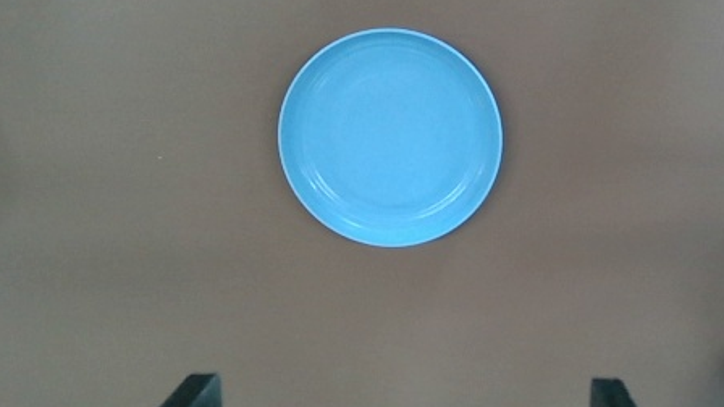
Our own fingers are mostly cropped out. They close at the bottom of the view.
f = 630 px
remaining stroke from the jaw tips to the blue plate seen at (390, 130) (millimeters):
414
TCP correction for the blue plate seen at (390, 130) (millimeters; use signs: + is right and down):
(-42, -45)
